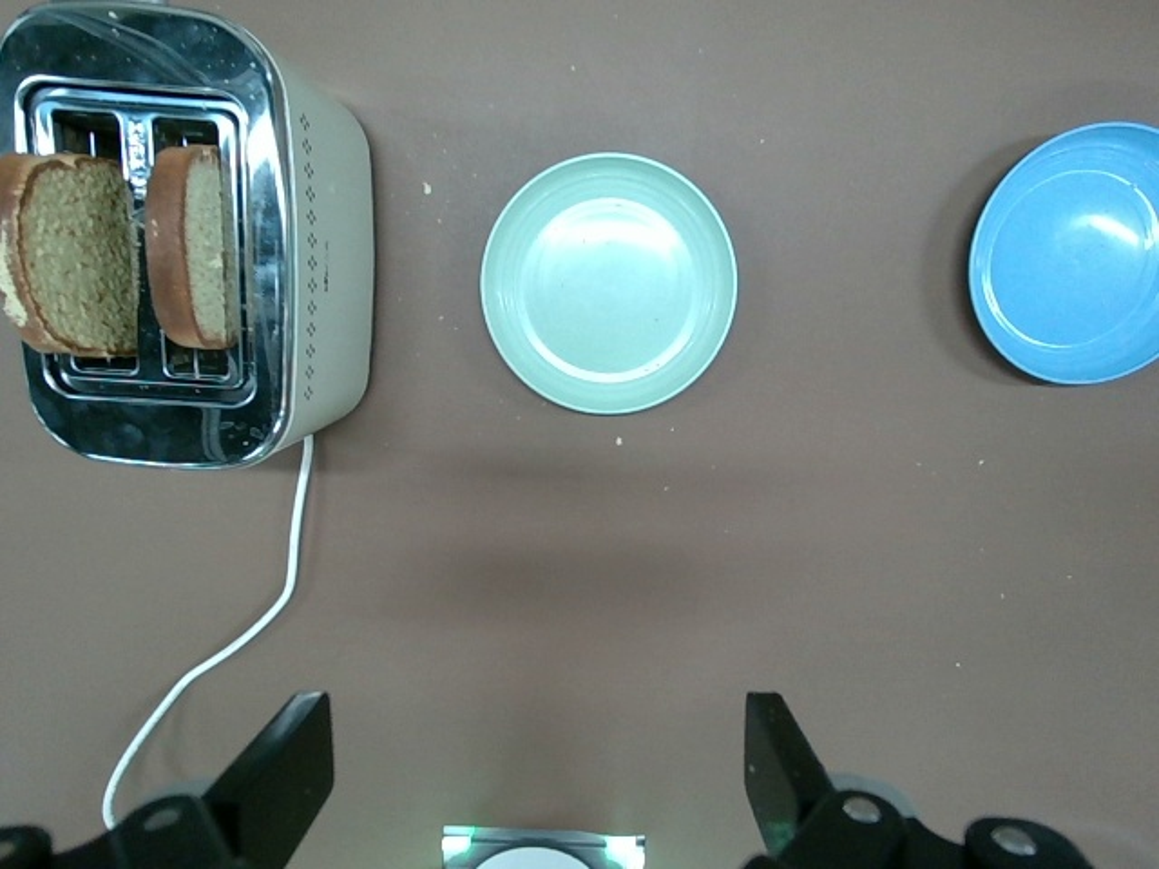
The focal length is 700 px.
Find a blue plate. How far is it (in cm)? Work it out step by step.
Position in the image: (1063, 254)
Edges: (1063, 134), (1063, 382)
Size in pixels = 382 - 134 = 248 px
True size ≈ 19.1 cm
Distance from the camera = focal length * true size / size in pixels = 700 * 19.1 / 248 = 53.9 cm
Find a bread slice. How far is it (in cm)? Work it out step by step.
Position in the image: (66, 203)
Edges: (68, 154), (68, 353)
Size in pixels = 353 - 154 = 199 px
True size ≈ 10.2 cm
Distance from the camera = focal length * true size / size in pixels = 700 * 10.2 / 199 = 35.9 cm
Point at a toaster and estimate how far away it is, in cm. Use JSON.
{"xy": [127, 80], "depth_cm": 36.1}
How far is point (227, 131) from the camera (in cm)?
37.0
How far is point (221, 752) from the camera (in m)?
0.653
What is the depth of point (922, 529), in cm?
61.3
